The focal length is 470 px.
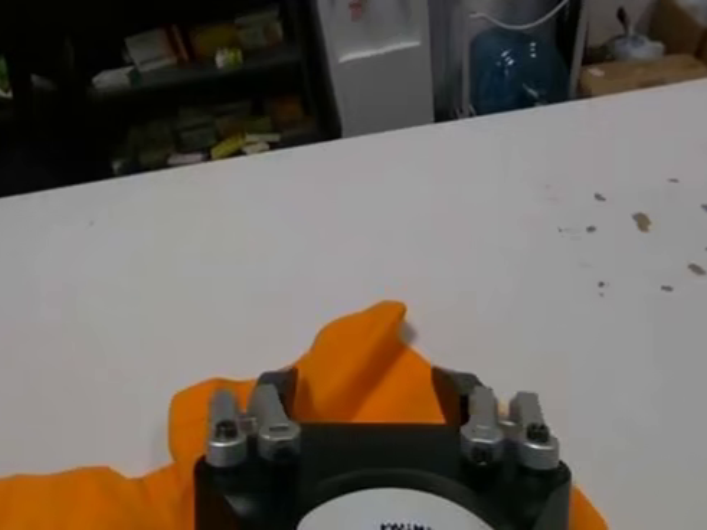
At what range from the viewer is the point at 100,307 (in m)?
0.31

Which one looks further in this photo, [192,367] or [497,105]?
[497,105]

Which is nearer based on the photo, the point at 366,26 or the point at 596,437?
the point at 596,437

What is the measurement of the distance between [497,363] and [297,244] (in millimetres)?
154

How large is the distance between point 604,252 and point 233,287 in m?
0.22

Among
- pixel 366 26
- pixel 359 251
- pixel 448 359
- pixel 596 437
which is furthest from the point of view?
pixel 366 26

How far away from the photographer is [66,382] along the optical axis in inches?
10.74

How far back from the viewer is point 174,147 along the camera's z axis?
173.8cm

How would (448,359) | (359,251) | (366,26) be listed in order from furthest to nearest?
(366,26) > (359,251) > (448,359)

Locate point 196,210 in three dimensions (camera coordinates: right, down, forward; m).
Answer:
(-0.125, -0.043, 0.372)

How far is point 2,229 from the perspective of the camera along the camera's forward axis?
15.93 inches

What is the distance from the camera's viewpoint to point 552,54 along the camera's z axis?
141.8 centimetres

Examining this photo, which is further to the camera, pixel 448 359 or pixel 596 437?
pixel 448 359

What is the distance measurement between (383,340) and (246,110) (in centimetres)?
169.3

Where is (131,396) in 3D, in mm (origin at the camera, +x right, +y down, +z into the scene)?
(-124, 73, 258)

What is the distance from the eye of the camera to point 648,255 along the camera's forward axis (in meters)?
0.27

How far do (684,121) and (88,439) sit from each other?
1.434ft

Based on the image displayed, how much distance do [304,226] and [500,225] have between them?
132mm

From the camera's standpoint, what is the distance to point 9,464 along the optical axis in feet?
0.79

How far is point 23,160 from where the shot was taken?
103.9 centimetres

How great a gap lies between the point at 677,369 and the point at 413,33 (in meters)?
1.33

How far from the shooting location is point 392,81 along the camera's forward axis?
55.59 inches

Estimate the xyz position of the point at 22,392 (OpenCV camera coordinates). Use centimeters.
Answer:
(-19.7, 7.6, 27.3)
